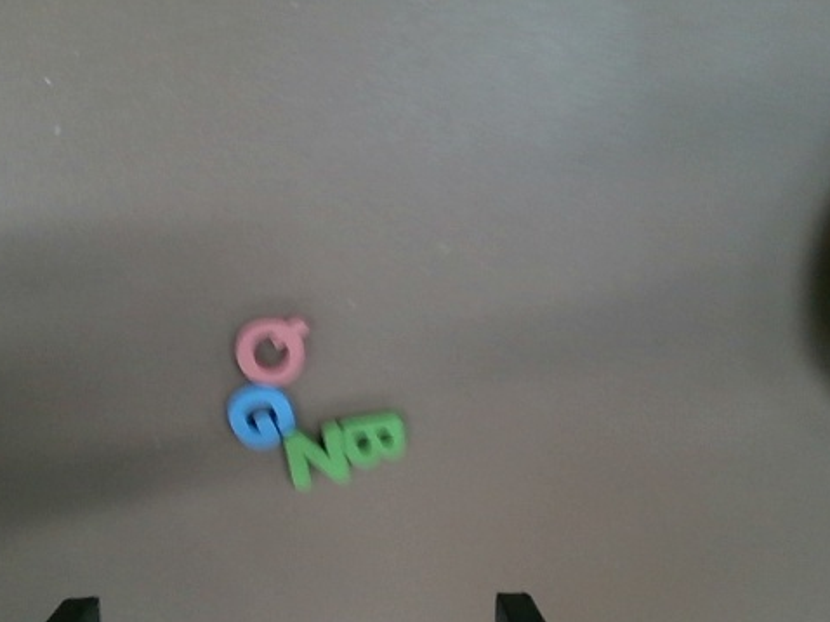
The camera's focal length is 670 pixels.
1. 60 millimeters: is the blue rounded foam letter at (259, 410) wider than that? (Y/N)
N.
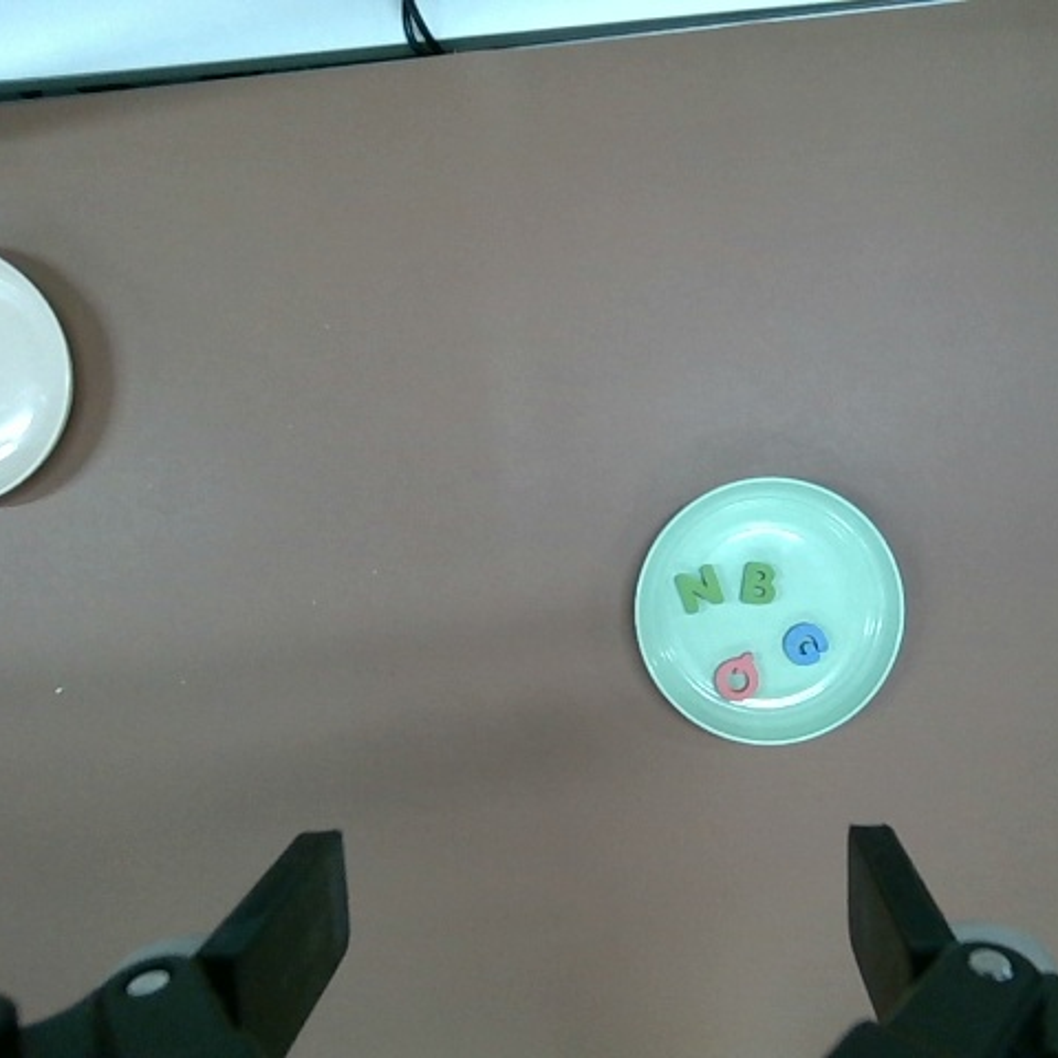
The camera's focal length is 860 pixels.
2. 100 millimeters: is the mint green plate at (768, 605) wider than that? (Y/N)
Y.
